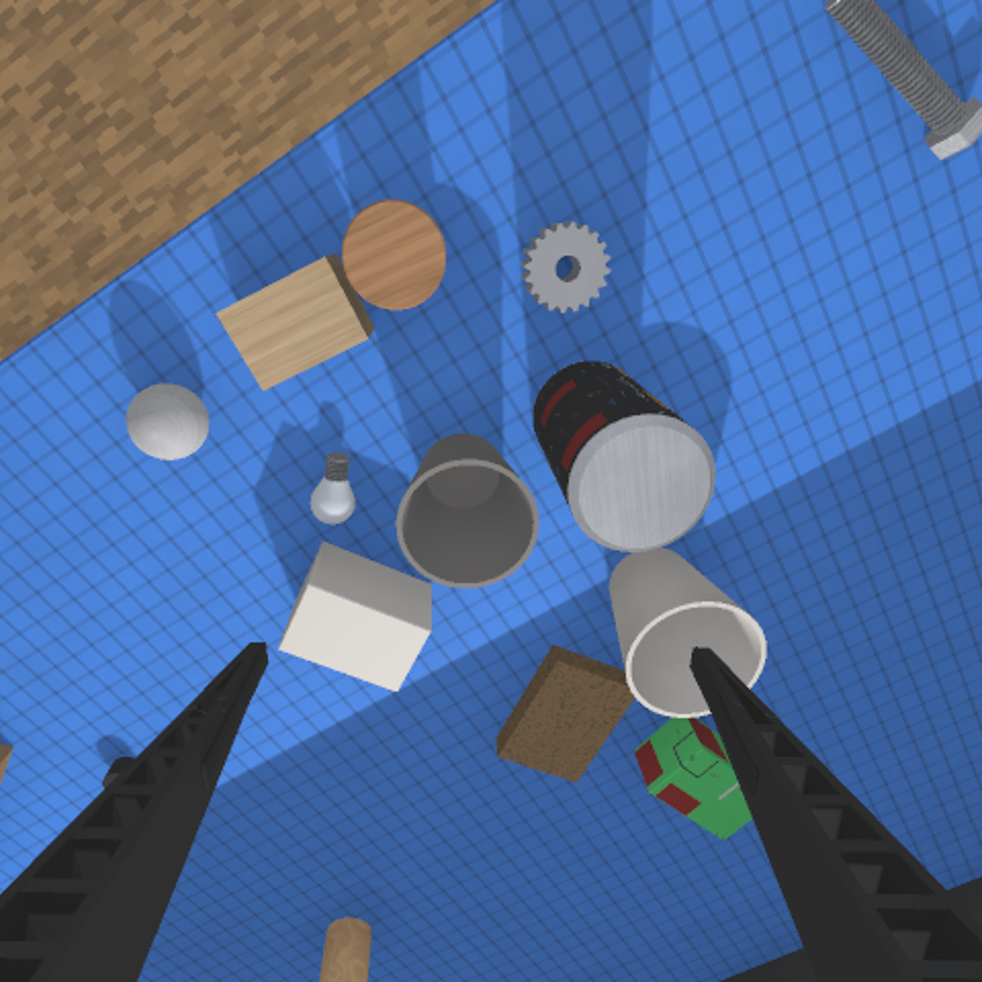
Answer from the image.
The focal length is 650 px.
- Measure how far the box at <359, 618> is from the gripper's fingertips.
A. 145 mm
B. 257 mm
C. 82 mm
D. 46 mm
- B
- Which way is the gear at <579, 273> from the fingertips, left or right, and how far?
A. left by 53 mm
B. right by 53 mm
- B
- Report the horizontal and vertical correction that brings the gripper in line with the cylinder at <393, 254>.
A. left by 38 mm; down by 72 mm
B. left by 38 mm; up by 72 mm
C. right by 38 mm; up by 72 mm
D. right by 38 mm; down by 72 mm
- B
